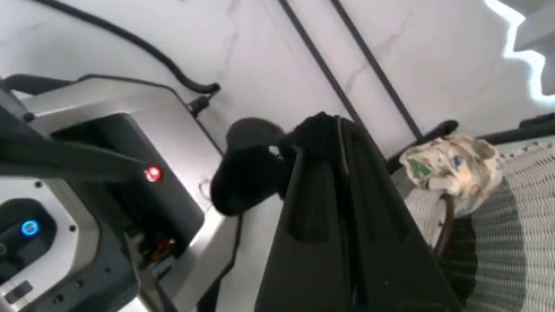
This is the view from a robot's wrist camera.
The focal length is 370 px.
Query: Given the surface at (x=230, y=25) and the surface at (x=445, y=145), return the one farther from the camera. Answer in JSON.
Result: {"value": "surface at (x=230, y=25)"}
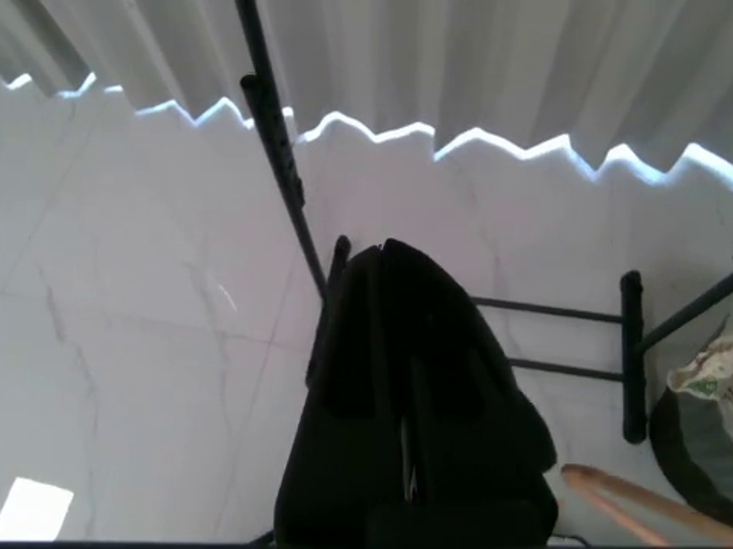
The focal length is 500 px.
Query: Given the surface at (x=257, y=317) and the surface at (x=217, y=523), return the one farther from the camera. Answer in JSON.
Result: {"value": "surface at (x=257, y=317)"}
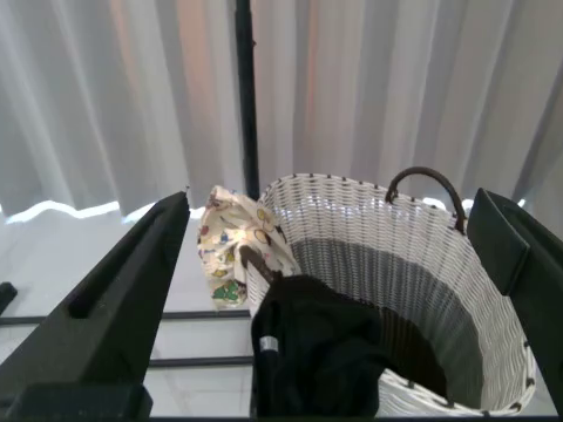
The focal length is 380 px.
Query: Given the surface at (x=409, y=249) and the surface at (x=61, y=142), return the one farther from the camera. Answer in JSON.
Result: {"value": "surface at (x=61, y=142)"}
